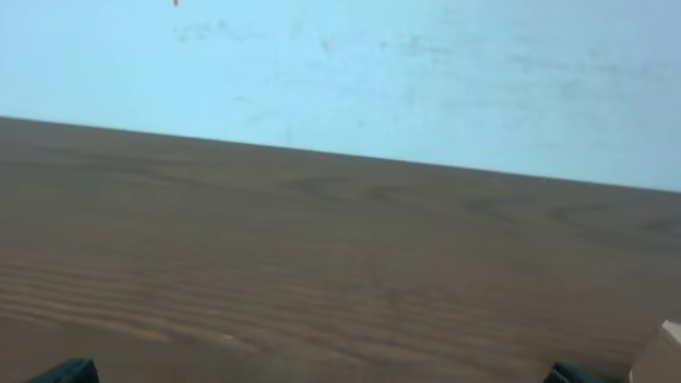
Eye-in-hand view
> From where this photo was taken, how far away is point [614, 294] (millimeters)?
I'd estimate 421 millimeters.
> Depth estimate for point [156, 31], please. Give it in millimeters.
Maybe 570 millimeters.
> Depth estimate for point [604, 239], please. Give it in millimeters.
The camera is 507 millimeters from point [604, 239].
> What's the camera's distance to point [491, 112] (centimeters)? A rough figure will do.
It's 60 centimeters away.
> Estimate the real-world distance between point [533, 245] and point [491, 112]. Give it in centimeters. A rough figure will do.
Looks like 19 centimeters.
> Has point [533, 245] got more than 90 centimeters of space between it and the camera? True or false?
False.
